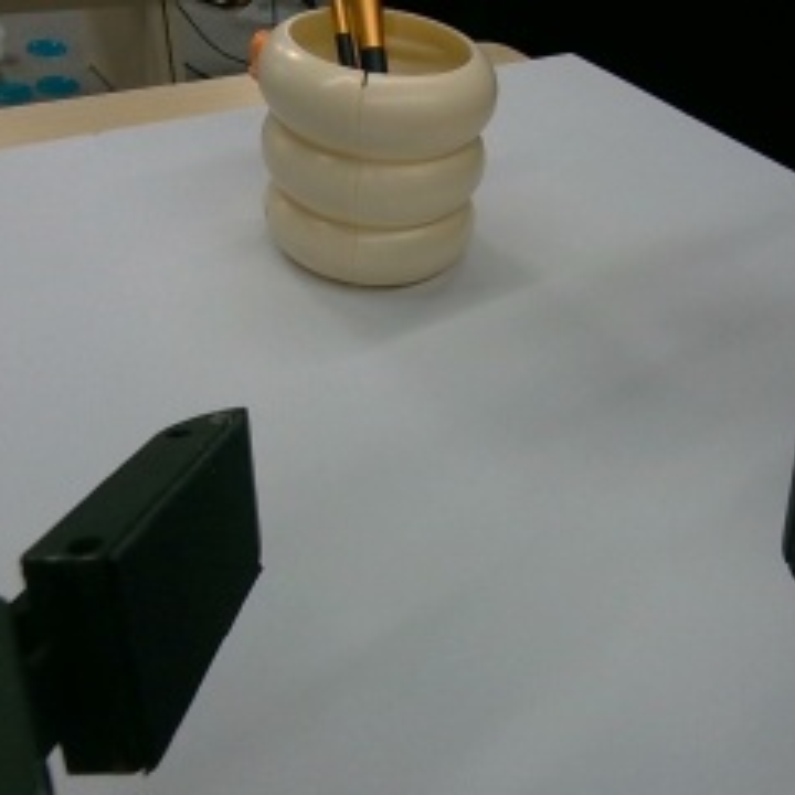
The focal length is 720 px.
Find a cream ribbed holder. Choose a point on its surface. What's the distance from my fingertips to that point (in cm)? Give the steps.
Where the fingertips would meet: at (528, 445), depth ≈ 11.4 cm
Cream ribbed holder: at (372, 137), depth ≈ 28.6 cm
Forward = object depth - fingertip depth = 28.6 - 11.4 = 17.2 cm
Right of the fingertips ≈ -4.7 cm
Down from the fingertips ≈ -11.1 cm
Distance = √(forward² + right² + down²) = √(17.2² + (-4.7)² + (-11.1)²) = 21.0 cm
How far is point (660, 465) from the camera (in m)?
0.29
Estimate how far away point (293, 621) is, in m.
0.22
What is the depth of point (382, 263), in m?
0.33
